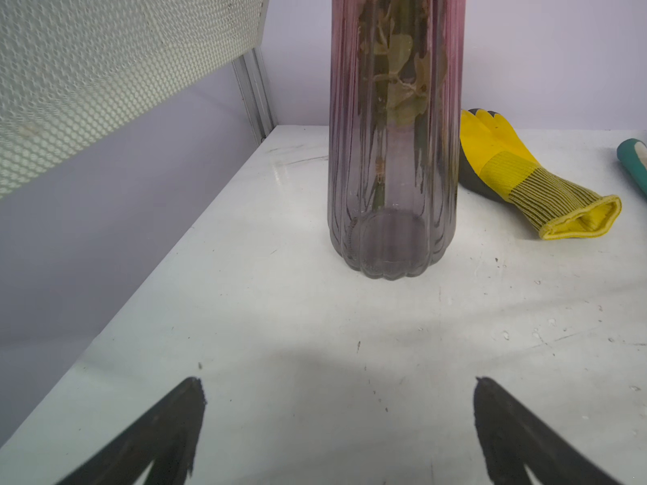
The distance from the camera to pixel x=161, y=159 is 32 centimeters.
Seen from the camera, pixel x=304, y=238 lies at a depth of 27 centimeters.
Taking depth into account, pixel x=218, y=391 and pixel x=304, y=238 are 14 centimeters apart.
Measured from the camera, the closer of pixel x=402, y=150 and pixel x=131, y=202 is pixel x=402, y=150.
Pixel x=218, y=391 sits 19 centimeters from the camera.
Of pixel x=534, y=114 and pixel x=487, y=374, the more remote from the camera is pixel x=534, y=114.
